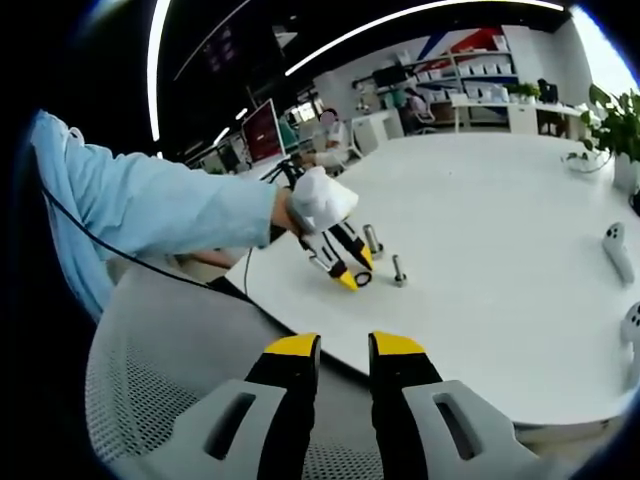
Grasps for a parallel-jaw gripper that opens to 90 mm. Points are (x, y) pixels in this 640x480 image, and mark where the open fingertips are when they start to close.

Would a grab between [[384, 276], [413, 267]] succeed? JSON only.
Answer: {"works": true}

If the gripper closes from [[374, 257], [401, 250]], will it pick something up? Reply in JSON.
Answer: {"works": false, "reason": "misses"}

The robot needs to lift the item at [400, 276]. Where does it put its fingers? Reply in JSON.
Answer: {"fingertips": [[388, 265], [409, 277]]}

